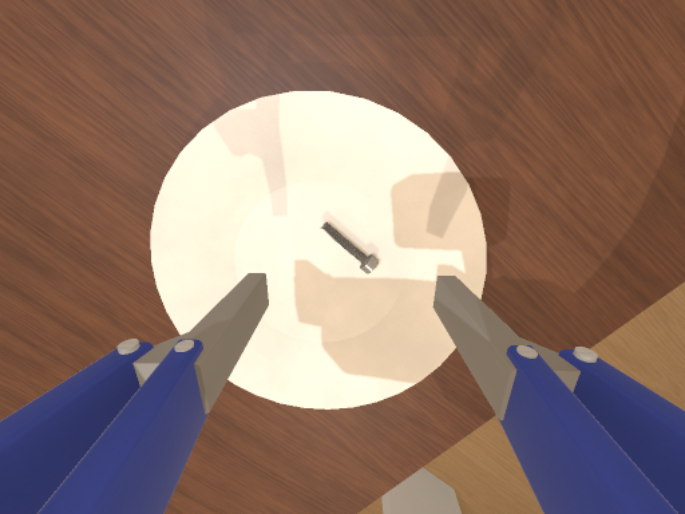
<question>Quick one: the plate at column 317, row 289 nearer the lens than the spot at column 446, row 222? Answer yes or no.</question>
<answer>no</answer>
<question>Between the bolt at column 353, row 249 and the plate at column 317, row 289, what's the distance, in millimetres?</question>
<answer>39 mm</answer>
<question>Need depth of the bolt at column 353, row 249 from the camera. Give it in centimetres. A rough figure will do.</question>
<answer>16 cm</answer>
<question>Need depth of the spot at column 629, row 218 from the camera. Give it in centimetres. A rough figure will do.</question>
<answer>16 cm</answer>
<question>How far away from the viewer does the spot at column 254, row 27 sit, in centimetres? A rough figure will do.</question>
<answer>14 cm</answer>
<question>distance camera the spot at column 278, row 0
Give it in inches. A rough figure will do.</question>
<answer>5 in</answer>
